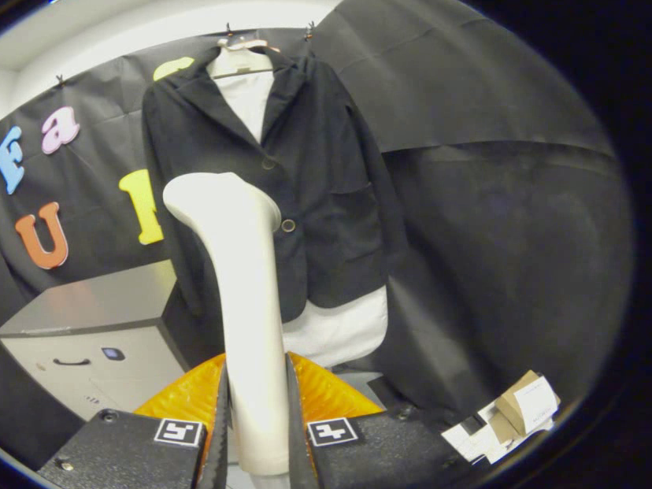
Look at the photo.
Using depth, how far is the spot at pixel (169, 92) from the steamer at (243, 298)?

19.1 in

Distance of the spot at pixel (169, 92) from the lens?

12.9 in

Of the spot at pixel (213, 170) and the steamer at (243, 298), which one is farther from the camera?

The spot at pixel (213, 170)

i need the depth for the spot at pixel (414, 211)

31.7 in

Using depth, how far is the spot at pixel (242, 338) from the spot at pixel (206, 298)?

15.7 in

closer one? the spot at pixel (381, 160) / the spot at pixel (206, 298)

The spot at pixel (206, 298)

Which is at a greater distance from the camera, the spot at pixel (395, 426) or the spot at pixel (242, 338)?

The spot at pixel (242, 338)

